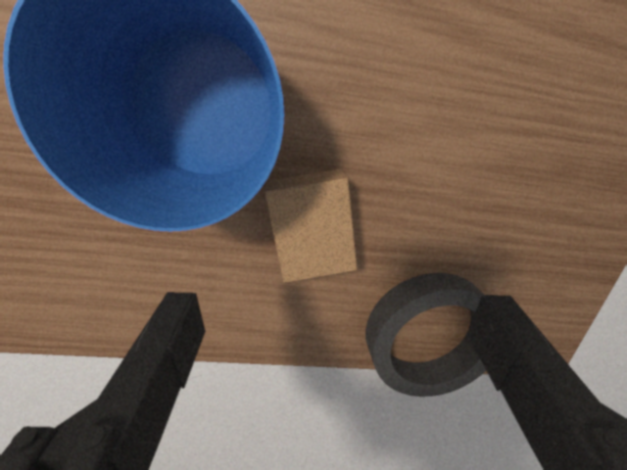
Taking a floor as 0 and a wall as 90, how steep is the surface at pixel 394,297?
Roughly 90°
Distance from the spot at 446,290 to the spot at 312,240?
Roughly 4.1 inches
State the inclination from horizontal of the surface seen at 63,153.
Roughly 90°
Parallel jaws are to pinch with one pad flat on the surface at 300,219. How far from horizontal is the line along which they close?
Roughly 90°
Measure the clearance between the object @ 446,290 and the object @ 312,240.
Roughly 1.9 inches
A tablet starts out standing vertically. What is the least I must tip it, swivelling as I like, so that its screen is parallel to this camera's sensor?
Roughly 67°
